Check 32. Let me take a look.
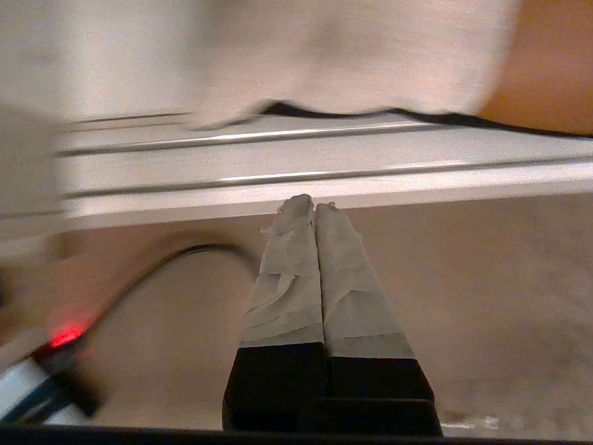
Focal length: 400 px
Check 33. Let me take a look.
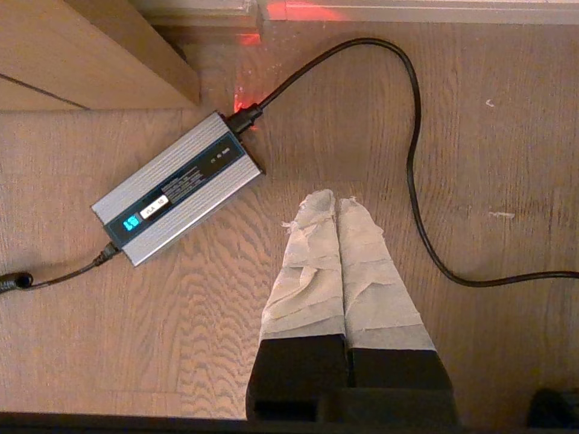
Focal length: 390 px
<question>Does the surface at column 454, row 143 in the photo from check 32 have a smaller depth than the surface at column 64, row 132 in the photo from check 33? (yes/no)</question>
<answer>yes</answer>
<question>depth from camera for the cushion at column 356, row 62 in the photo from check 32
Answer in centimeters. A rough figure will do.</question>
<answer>~28cm</answer>
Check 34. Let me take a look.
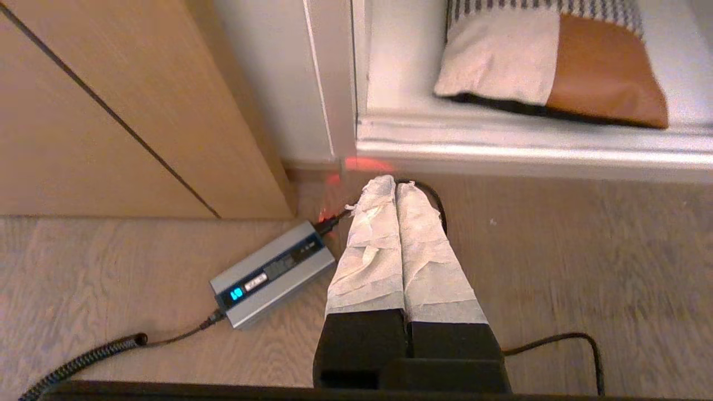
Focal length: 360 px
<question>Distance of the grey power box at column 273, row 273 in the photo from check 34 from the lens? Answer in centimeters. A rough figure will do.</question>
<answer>~65cm</answer>
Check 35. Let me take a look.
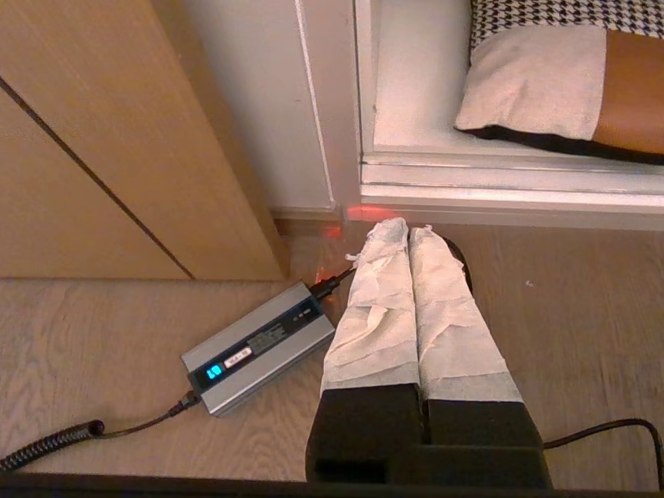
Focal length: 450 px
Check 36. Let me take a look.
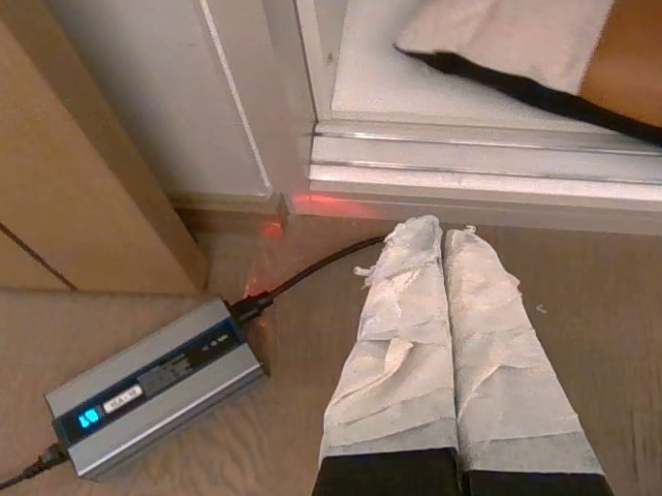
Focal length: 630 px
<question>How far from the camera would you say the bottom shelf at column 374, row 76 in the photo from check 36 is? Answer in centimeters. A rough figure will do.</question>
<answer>~81cm</answer>
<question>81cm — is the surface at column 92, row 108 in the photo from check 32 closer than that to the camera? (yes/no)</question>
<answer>yes</answer>
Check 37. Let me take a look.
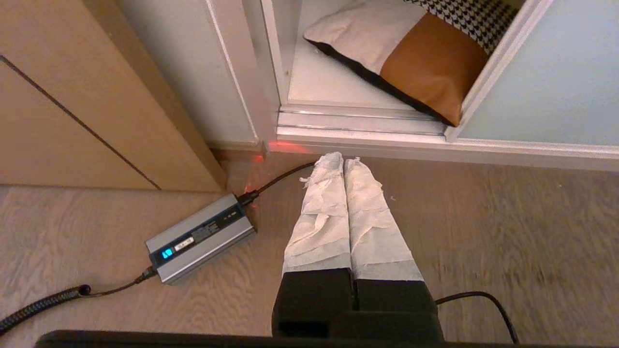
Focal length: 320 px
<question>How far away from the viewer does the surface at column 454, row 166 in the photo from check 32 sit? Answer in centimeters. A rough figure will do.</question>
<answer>~41cm</answer>
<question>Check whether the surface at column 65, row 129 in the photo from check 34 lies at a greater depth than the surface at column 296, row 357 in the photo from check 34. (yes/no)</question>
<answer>no</answer>
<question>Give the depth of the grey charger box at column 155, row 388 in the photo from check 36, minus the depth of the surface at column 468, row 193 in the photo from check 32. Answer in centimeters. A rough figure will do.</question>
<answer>26cm</answer>
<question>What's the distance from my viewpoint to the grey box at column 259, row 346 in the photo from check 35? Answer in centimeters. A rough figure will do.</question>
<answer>~66cm</answer>
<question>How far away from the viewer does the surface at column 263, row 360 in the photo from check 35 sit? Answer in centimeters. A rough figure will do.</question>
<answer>~65cm</answer>
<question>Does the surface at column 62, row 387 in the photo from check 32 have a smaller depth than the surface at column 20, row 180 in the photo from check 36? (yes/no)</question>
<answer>yes</answer>
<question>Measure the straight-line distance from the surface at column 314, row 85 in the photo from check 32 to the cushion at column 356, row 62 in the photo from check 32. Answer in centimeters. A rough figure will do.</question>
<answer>~3cm</answer>
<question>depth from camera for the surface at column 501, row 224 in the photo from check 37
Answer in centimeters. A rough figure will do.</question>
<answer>~71cm</answer>
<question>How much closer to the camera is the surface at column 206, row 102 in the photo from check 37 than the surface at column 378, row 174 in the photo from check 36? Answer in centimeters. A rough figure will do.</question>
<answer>13cm</answer>
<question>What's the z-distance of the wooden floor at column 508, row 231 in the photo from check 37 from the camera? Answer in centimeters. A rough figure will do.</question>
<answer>~70cm</answer>
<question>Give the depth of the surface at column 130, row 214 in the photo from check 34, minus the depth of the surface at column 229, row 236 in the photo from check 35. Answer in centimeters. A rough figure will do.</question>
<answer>12cm</answer>
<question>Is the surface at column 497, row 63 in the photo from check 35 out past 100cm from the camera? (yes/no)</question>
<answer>no</answer>
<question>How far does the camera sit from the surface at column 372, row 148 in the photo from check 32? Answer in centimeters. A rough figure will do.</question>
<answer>~40cm</answer>
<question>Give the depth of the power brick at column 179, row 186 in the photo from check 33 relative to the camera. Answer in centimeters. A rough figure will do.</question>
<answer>~51cm</answer>
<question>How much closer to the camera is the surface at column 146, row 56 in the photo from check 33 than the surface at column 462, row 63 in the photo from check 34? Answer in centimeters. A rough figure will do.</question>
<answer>29cm</answer>
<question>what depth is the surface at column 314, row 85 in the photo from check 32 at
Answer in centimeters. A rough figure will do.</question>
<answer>~28cm</answer>
